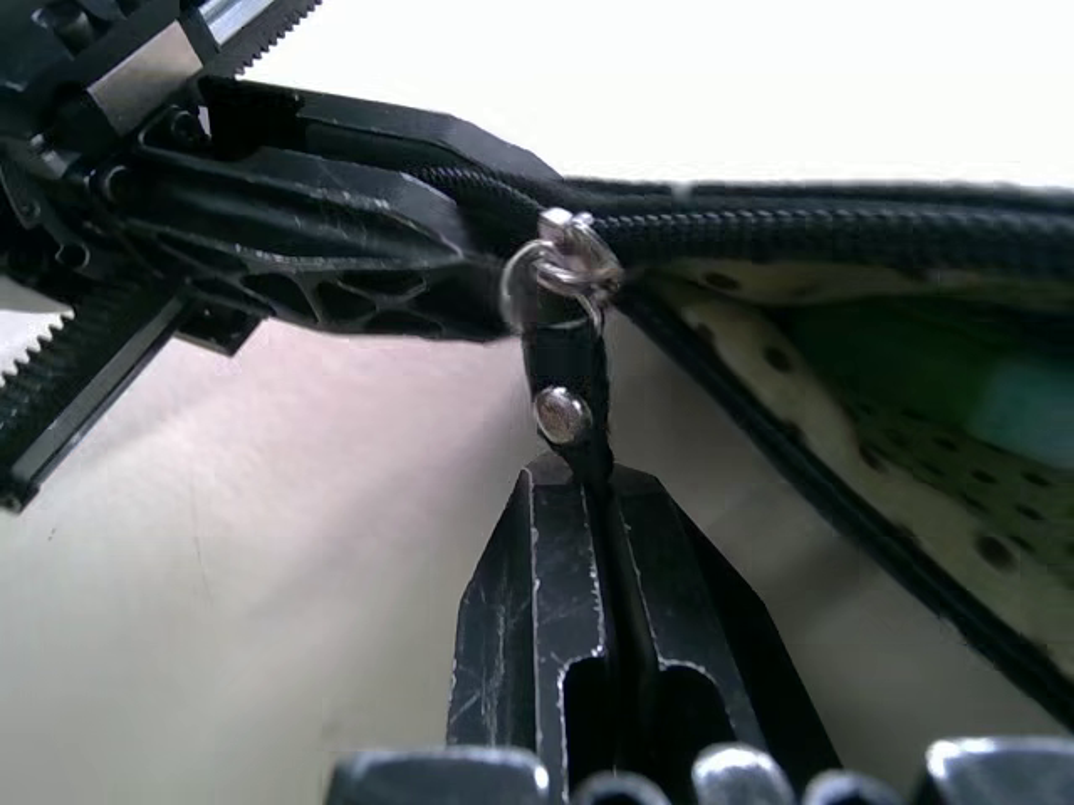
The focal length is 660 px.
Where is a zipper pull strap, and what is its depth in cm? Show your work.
Location: (569, 393)
Edge pixels: (561, 327), (584, 486)
Apparent size = √((584 - 561)² + (486 - 327)²) = 161 px
True size ≈ 1.9 cm
Depth = focal length × true size / apparent size = 660 × 1.9 / 161 = 7.8 cm
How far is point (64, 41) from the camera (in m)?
0.086
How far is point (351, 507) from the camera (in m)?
0.139
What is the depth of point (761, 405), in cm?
7.5
